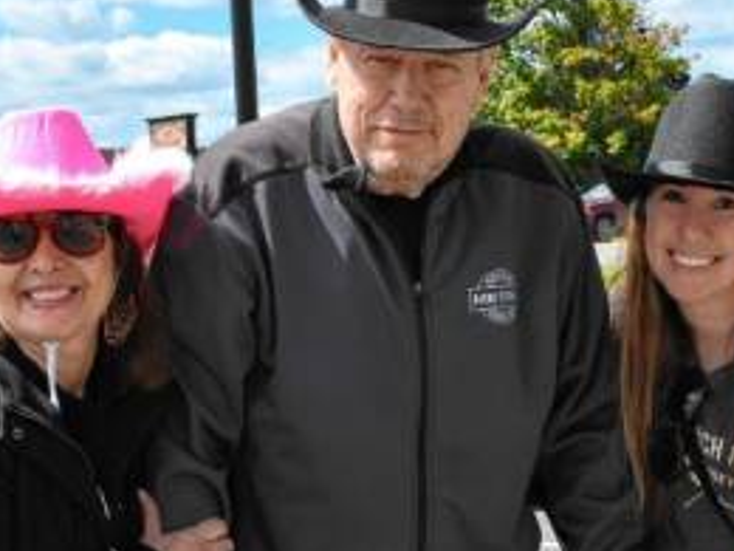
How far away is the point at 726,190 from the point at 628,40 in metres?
39.0

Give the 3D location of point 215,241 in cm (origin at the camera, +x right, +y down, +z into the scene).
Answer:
(-24, -5, 270)

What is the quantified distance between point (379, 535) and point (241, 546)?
242mm

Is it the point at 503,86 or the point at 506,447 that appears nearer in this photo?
the point at 506,447

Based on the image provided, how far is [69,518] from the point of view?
2.47 m

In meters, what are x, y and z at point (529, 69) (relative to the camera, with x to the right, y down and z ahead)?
(3.92, -4.97, 41.45)

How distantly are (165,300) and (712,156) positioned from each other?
94 cm

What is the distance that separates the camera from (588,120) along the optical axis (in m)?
40.3

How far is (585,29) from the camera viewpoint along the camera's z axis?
1643 inches

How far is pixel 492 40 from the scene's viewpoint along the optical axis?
109 inches

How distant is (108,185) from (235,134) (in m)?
0.43

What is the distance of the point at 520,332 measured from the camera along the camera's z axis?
2.81 m

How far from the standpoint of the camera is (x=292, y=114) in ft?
9.47

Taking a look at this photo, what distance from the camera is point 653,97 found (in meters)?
40.7

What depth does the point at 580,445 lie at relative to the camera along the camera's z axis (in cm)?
289

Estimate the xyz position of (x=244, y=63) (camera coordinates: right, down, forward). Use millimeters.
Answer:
(-565, -974, 7904)

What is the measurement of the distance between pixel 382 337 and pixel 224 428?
0.94ft

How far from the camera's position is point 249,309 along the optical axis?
2696 millimetres

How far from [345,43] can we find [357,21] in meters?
0.04

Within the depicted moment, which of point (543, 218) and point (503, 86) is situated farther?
point (503, 86)
